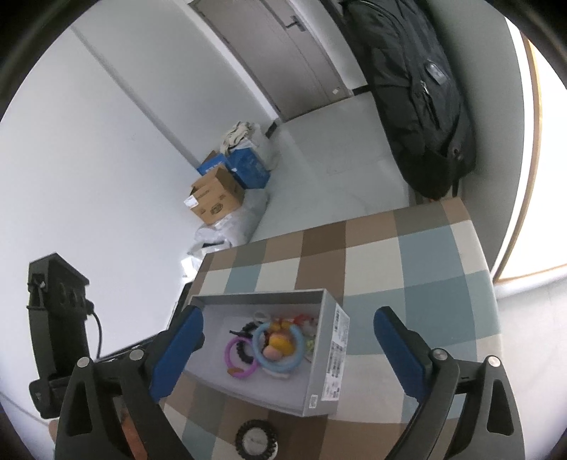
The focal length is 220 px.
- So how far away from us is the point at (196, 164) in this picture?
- 1.291 m from the camera.
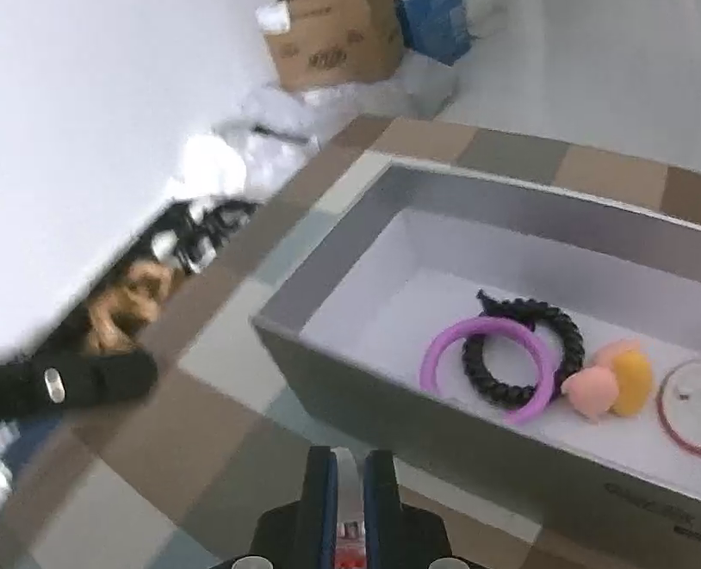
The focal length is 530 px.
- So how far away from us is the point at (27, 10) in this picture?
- 0.718 m from the camera.
